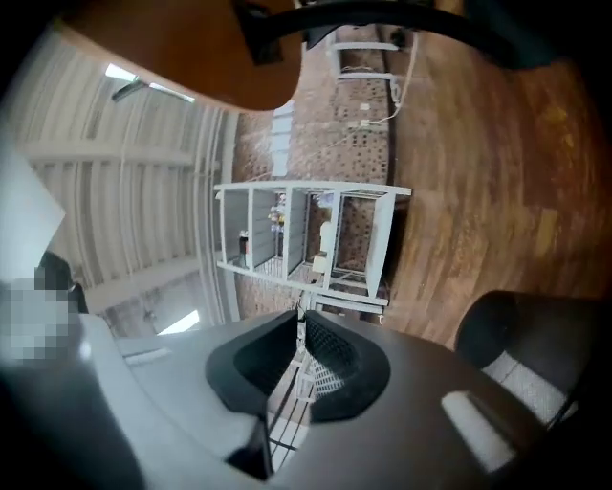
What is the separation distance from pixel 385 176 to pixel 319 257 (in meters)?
1.11

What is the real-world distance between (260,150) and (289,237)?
4.519ft

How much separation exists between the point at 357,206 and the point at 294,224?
0.73m

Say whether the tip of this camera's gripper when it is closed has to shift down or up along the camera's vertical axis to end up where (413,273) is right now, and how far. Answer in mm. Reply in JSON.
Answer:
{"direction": "down", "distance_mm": 119}

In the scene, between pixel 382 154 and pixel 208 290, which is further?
pixel 208 290

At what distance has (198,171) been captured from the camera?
1544 millimetres

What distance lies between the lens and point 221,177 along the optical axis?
6.686 feet

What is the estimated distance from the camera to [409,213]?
91.0cm

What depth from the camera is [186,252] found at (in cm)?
195.3

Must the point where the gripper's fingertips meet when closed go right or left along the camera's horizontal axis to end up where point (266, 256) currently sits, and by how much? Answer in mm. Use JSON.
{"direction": "left", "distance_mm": 491}

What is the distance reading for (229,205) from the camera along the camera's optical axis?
5.013 feet

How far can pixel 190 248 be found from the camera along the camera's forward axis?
203.2cm

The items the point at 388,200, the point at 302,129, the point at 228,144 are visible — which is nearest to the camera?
the point at 388,200

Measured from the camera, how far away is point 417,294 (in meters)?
0.65

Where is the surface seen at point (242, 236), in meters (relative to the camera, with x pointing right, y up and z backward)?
(-0.699, 0.089, -1.506)

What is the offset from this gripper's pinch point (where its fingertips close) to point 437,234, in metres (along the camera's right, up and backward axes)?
(0.632, 0.101, -0.444)

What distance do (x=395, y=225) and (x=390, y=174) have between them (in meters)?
0.58

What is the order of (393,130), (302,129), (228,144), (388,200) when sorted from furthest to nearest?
(228,144) → (302,129) → (393,130) → (388,200)

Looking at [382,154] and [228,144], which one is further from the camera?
[228,144]

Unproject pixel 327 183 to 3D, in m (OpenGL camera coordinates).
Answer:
(0.160, 0.465, -1.034)

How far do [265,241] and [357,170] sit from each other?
1326 mm

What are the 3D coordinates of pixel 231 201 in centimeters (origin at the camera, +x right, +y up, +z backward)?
(-86.5, 50.7, -153.9)

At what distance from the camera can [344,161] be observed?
1446 millimetres

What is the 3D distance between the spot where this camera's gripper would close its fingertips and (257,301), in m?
2.59

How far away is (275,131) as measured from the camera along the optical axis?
1.58 m

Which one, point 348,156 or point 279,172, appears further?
point 279,172

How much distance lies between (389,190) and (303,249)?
3.895 ft
